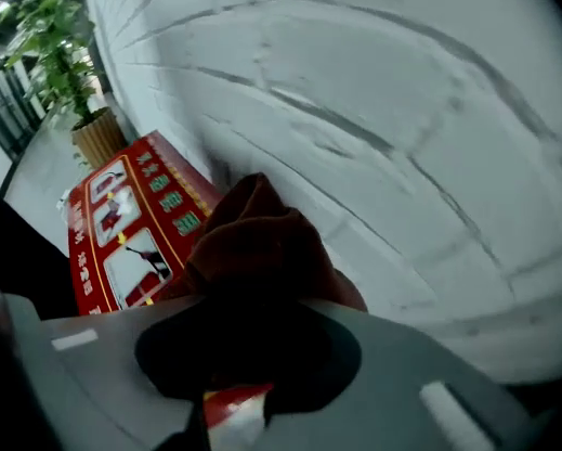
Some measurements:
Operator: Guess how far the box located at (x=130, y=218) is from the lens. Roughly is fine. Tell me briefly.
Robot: Roughly 12cm.
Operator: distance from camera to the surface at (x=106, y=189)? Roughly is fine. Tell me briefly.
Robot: 13cm, roughly.
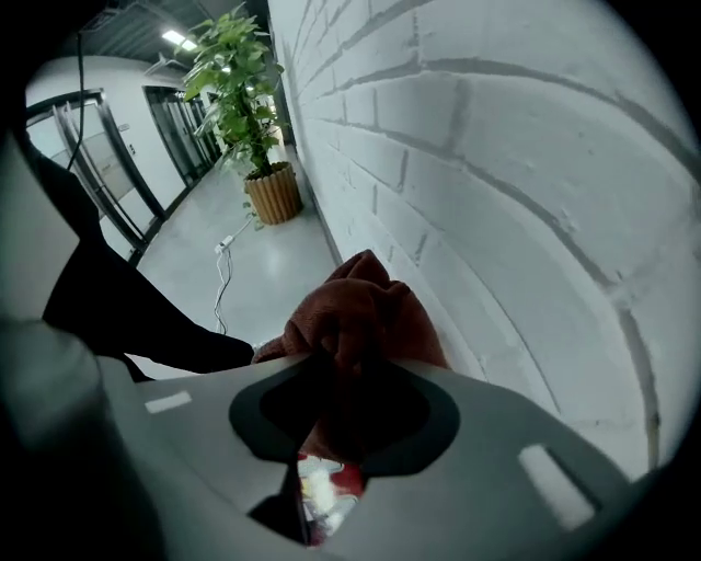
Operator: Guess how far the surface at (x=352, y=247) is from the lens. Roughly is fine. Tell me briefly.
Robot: Roughly 49cm.
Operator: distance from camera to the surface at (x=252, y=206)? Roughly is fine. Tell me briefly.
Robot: 115cm, roughly.
